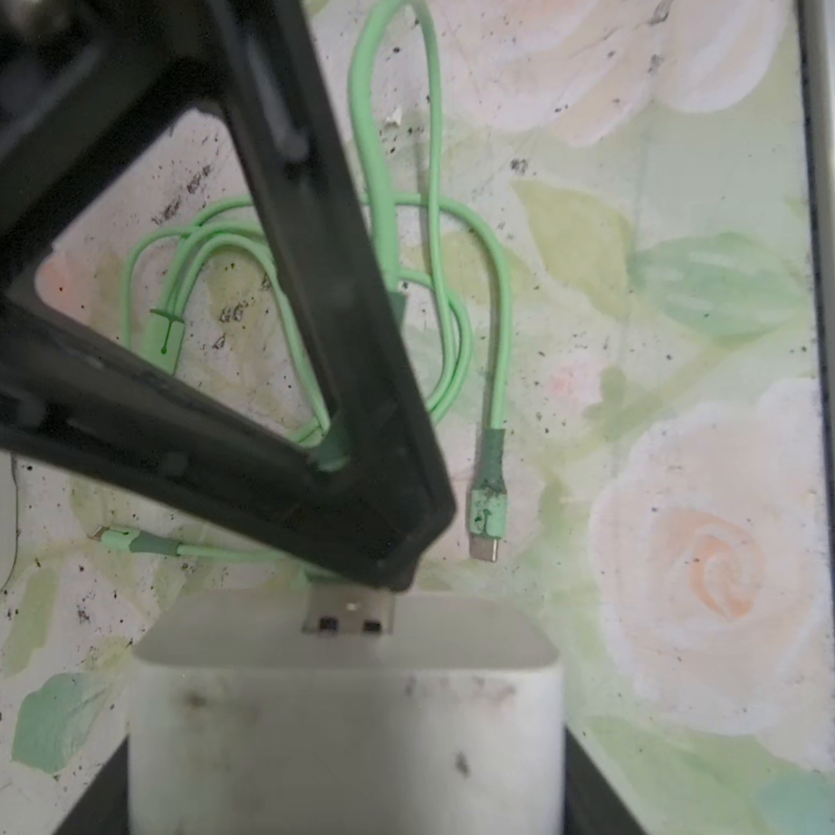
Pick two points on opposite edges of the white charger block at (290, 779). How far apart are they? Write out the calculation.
True span ~ 4.9 cm
Edge pixels: (129, 779), (562, 779)
Span in the image = 562 - 129 = 433 px
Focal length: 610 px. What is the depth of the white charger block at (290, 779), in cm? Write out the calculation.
Distance = focal length * true span / span in the image = 610 * 4.9 / 433 = 6.9 cm
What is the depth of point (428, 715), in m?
0.067
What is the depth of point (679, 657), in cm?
17.4
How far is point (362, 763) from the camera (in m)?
0.067
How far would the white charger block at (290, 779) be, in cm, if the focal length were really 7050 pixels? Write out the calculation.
Distance = focal length * true span / span in the image = 7050 * 4.9 / 433 = 79.8 cm
